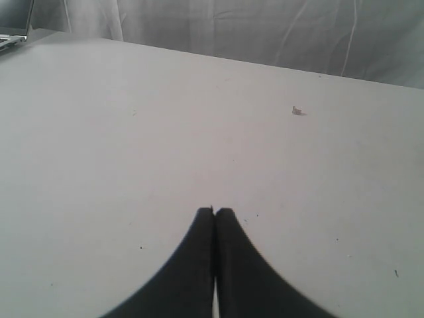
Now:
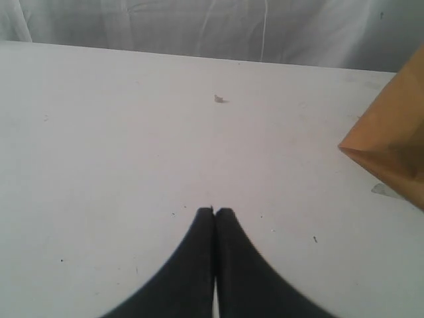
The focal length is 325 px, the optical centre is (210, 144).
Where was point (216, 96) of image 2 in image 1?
[294, 108]
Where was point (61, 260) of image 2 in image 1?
[141, 248]
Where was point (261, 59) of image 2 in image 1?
[342, 73]
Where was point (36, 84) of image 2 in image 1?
[125, 81]
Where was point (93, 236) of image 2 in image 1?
[169, 230]
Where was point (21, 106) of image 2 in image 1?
[112, 99]
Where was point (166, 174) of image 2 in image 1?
[240, 180]
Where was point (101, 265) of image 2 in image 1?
hidden
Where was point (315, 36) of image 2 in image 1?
[407, 55]
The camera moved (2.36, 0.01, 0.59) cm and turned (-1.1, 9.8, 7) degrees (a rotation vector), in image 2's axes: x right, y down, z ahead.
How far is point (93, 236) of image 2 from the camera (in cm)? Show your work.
Match in image 1: (169, 230)
Lens distortion: small
With the camera's turn undone = (169, 230) rotated by (1.1, -9.8, -7) degrees = (122, 234)
Parallax in x = 122 - 93 = 29 px
Pixels from centre = 122 - 210 = -88 px
Depth = (focal length * move right - pixels from centre * move ahead) / parallax = (325 * 2.36 - (-88) * 0.59) / 29 = (767 - (-51.92)) / 29 = 818.92 / 29 = 28.2 cm
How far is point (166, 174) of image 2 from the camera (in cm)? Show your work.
Match in image 1: (240, 180)
Lens distortion: small
With the camera's turn undone = (240, 180) rotated by (1.1, -9.8, -7) degrees = (188, 173)
Parallax in x = 188 - 166 = 22 px
Pixels from centre = 188 - 210 = -22 px
Depth = (focal length * move right - pixels from centre * move ahead) / parallax = (325 * 2.36 - (-22) * 0.59) / 22 = (767 - (-12.98)) / 22 = 779.98 / 22 = 35.5 cm
